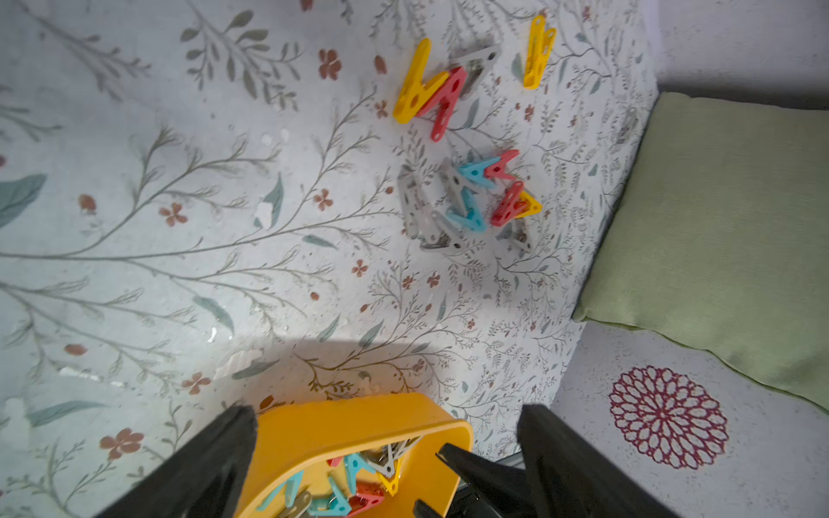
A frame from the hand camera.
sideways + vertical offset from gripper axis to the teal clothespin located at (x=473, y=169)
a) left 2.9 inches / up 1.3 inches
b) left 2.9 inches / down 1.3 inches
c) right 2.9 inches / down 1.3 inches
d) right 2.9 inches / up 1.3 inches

d

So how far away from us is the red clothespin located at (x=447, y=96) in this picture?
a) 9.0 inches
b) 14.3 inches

a

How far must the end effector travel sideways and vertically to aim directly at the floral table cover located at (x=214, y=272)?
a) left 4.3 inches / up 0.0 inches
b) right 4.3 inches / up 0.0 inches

a

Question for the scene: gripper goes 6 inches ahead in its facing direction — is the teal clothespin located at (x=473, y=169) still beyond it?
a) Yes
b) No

a

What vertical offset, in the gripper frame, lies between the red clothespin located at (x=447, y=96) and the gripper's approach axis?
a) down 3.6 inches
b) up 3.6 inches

b

